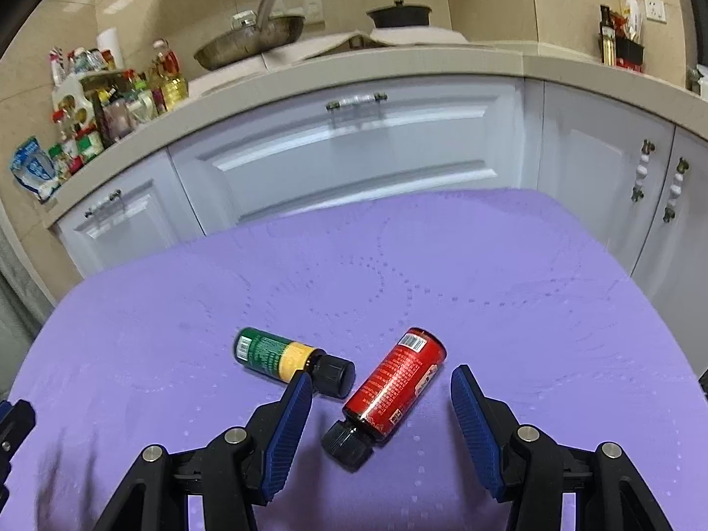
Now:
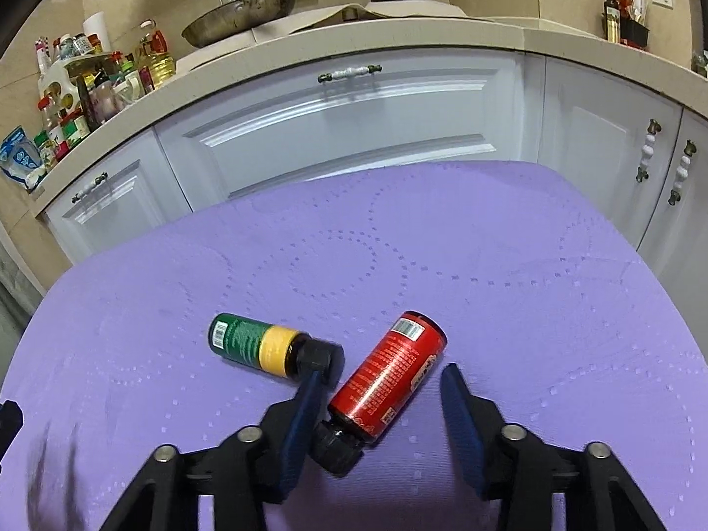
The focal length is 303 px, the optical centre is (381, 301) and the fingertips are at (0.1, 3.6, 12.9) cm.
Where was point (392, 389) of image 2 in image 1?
[399, 393]
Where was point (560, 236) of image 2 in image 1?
[552, 259]
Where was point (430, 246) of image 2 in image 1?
[433, 270]
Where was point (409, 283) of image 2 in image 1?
[413, 303]
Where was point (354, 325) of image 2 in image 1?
[365, 341]
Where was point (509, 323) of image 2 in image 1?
[503, 337]
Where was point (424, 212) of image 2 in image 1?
[428, 239]
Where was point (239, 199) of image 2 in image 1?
[253, 224]
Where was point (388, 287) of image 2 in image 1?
[395, 307]
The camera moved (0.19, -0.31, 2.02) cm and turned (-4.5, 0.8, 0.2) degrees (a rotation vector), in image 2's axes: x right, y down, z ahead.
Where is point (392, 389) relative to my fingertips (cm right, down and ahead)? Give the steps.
Match in image 1: (399, 393)
Lens distortion: small
Without the rotation = (399, 393) rotated by (4.5, -0.8, -0.2) degrees = (395, 367)
Parallax in y = 367 - 389 = -22 px
Pixels from centre = 367 - 301 = 66 px
Depth = (focal length * move down - pixels from centre * move ahead) / parallax = (303 * (-0.31) - 66 * 2.02) / (-22) = (-93.93 - 133.32) / (-22) = -227.25 / (-22) = 10.3 cm
Right of the camera = (x - centre x) * depth / focal length = (392 - 381) * 10.3 / 303 = 0.4 cm
Down from the camera = (y - centre y) * depth / focal length = (389 - 301) * 10.3 / 303 = 3.0 cm
Offset = (right, down, depth) - fingertips = (0.4, 3.0, 10.3) - (0.1, 3.6, 12.9) = (0.3, -0.6, -2.6) cm
Is that point where the fingertips would close? maybe
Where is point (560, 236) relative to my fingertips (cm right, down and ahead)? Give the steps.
Match in image 1: (552, 259)
Lens distortion: too large to triangulate
Depth: about 18.0 cm
Right of the camera: about 12.4 cm
Down from the camera: about -4.5 cm
Offset = (right, down, depth) - fingertips = (12.4, -4.5, 18.0) - (0.1, 3.6, 12.9) = (12.3, -8.1, 5.1) cm
Is that point where the fingertips would close? no
